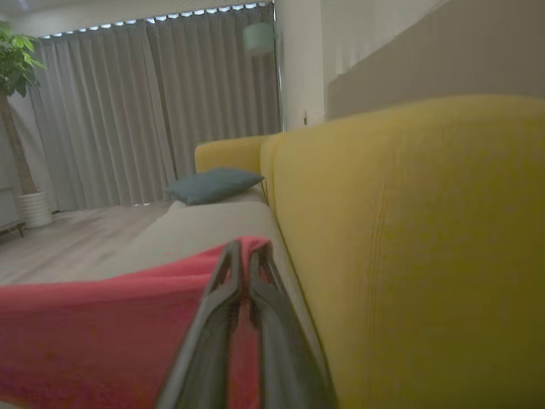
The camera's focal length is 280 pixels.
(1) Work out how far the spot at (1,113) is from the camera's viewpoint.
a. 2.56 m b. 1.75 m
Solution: a
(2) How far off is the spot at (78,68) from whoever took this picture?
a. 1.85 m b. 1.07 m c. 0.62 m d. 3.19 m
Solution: d
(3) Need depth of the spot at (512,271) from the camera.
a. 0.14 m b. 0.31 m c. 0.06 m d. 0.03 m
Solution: b
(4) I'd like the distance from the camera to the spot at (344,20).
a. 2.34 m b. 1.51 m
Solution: b
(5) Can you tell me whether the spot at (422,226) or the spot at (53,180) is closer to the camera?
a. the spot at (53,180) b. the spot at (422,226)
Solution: b
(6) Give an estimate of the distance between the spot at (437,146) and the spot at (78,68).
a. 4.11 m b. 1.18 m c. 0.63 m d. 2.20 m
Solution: a
